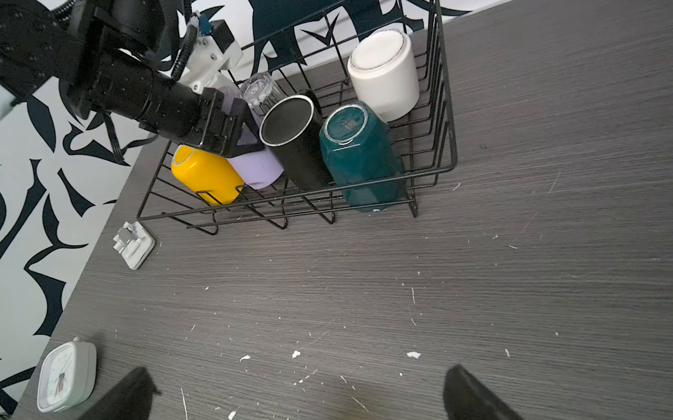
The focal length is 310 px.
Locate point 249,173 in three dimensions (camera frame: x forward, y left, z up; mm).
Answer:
(443, 133, 51)

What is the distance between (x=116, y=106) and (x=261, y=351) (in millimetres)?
314

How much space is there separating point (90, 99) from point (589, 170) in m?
0.503

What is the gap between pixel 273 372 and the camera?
36.9 centimetres

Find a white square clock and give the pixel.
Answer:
(67, 375)

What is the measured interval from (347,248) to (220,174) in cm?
22.5

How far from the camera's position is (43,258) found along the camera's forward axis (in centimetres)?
62.5

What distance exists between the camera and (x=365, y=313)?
0.363 metres

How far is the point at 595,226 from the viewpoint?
32.4 cm

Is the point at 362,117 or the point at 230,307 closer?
the point at 362,117

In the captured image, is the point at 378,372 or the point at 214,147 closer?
the point at 378,372

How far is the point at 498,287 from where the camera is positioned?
1.077 ft

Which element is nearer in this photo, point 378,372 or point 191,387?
point 378,372

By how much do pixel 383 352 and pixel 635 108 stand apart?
360mm

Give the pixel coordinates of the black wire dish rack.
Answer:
(444,121)

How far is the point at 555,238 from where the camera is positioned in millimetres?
331

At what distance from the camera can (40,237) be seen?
24.42 inches

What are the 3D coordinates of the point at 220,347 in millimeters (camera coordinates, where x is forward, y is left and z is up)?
(412, 164, -181)

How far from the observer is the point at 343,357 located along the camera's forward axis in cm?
34.9
